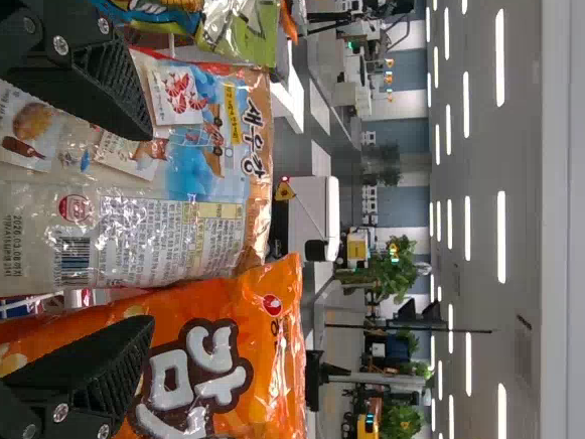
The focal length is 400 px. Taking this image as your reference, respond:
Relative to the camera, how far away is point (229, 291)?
281 mm

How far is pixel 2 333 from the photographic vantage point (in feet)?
0.767

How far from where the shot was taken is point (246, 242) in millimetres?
293

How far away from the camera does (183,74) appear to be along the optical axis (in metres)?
0.256

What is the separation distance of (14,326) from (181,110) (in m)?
0.164

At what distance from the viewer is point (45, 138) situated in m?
0.214

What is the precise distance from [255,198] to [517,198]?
4750 mm

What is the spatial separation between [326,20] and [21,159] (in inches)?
85.99

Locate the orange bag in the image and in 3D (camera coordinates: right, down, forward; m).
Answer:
(250, 381), at (-0.028, 0.107, 0.261)

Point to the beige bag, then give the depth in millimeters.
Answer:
(170, 220), 255 millimeters

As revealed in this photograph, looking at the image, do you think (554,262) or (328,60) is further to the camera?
(328,60)

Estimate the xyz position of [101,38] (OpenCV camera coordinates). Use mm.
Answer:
(-56, -53, 118)

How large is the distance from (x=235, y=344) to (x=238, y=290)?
3.8 centimetres

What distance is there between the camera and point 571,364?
0.792ft

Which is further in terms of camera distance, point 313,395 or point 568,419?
point 313,395

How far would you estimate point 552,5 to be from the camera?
0.790 ft

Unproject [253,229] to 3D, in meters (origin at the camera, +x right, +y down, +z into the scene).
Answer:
(-0.029, 0.007, 0.295)

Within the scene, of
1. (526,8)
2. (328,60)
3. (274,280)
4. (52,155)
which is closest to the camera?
(52,155)

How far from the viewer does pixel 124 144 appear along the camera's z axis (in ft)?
0.769
